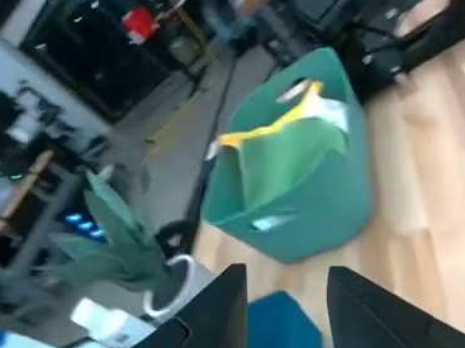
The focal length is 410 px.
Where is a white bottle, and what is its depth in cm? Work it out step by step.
Pixel: (117, 329)
Opposite edges: (102, 343), (118, 309)
Size in pixels = sqrt((118 - 102)^2 + (343 - 309)^2) = 38 px
Actual size ≈ 3.8 cm
Depth = focal length * actual size / size in pixels = 410 * 3.8 / 38 = 41.0 cm
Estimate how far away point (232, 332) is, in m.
0.075
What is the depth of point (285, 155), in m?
0.488
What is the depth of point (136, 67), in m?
4.767
